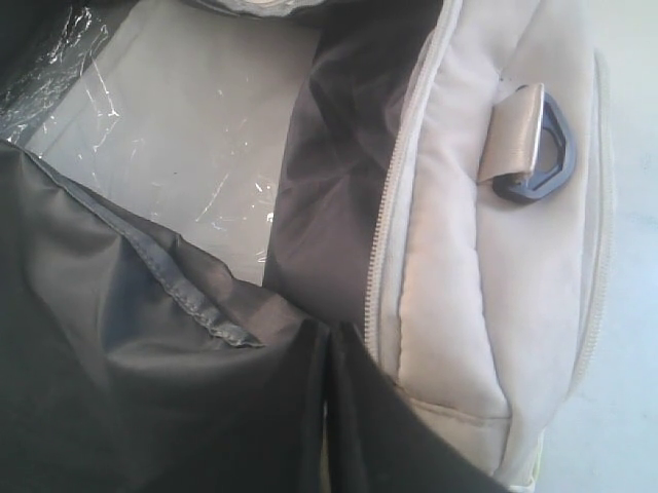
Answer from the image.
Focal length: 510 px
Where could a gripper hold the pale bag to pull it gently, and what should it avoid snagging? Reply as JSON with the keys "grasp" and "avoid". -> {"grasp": "the fabric loop holding the dark ring", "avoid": "the zipper teeth and the loose lining"}
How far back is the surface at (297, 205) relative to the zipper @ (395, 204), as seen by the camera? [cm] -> ~10.1 cm
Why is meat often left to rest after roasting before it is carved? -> Resting helps the meat hold on to its juices, so less runs out when it is cut.
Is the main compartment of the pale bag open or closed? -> Open
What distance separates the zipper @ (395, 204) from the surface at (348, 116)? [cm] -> ~11.7 cm
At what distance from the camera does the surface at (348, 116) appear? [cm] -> ~27.2 cm
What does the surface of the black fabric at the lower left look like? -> It is smooth and slightly shiny, with soft creases and a stitched seam.
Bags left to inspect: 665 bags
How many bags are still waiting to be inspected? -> There are 665 bags left to inspect.
